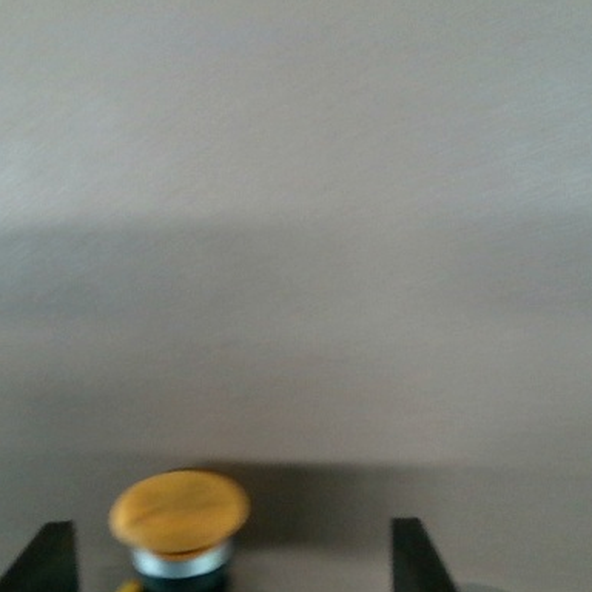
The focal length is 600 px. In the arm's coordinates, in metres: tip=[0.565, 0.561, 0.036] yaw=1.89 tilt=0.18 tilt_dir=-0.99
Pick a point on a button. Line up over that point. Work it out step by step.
Button: pixel (178, 561)
Where the gripper would land: (248, 502)
Error right in the image: about -0.016 m
Error up in the image: about -0.011 m
Image right, in the arm's axes = (cos(yaw), sin(yaw)) = (cos(1.89), sin(1.89)) = (-0.314, 0.949)
Image up, in the arm's axes = (-sin(yaw), cos(yaw)) = (-0.949, -0.314)
Move = error right * image right + error up * image up = -0.016 * (-0.314, 0.949) + (-0.011) * (-0.949, -0.314) = (0.015, -0.012) m
New position = tip + move = (0.565, 0.561) + (0.015, -0.012) = (0.580, 0.549) m
Length of the move = sqrt(0.015^2 + (-0.012)^2) = 0.019 m
Lined up before the move (within 0.02 m)? 0.019 < 0.02, so yes
